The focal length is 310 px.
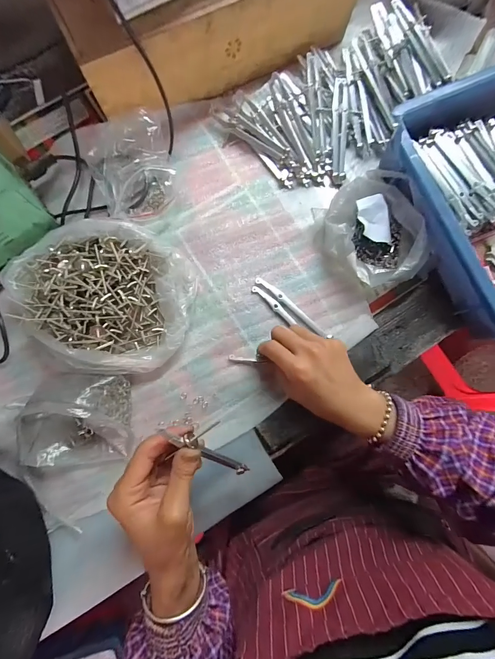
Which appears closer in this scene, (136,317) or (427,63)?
(136,317)

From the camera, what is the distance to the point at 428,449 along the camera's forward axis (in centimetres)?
29.4

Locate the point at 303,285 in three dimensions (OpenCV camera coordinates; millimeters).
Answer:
(70, -55, 391)

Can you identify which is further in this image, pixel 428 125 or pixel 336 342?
pixel 428 125

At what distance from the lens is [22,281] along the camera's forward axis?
0.34 metres

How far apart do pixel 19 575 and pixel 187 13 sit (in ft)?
1.91

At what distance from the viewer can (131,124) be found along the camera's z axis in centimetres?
37.4

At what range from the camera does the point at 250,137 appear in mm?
402

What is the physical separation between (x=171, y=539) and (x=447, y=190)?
457mm

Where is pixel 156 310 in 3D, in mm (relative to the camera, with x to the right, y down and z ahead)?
(-111, -23, 378)

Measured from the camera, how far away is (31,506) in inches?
13.23

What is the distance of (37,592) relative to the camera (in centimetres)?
31.5

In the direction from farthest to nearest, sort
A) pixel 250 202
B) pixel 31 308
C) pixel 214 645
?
1. pixel 250 202
2. pixel 31 308
3. pixel 214 645

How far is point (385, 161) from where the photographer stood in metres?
0.39

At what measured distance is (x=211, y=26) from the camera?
0.33 m

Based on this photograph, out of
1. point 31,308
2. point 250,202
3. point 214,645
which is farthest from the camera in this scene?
point 250,202

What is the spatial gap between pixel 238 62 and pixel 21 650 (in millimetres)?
680

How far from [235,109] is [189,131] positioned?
6.4cm

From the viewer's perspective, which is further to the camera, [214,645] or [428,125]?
[428,125]

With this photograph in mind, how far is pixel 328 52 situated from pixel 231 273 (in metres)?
0.33

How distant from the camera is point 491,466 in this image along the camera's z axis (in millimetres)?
293

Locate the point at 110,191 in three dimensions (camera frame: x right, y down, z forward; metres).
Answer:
(-0.166, -0.167, 0.378)

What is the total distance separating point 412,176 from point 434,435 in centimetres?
27.3
